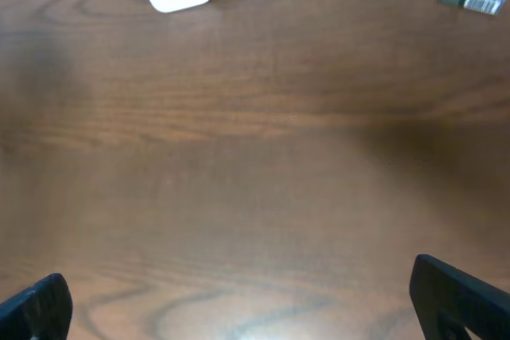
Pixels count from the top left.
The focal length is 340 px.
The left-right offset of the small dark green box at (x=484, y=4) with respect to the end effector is 27.0 cm to the right.
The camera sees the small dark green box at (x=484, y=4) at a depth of 35.5 cm.
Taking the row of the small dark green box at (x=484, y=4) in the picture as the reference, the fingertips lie below it.
